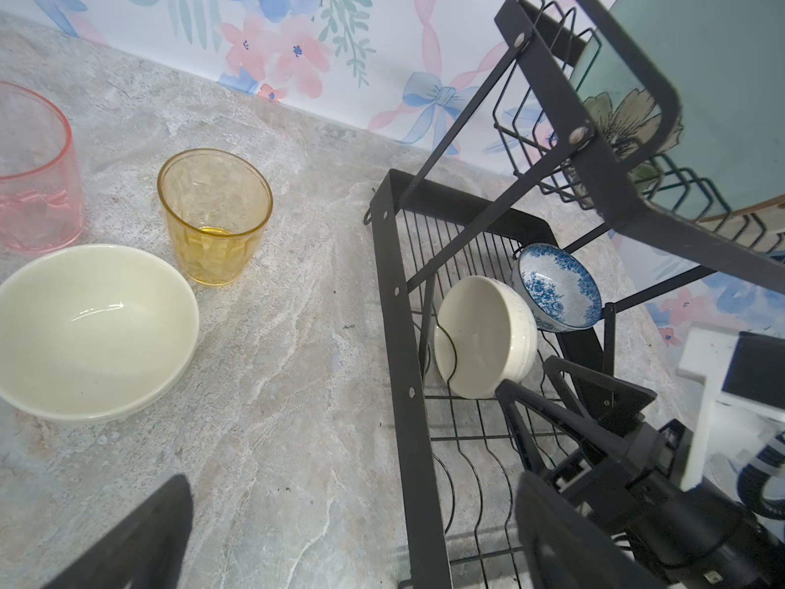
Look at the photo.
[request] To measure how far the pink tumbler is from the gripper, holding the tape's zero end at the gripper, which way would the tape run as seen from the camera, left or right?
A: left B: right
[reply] A
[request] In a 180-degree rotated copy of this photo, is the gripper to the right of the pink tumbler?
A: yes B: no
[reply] B
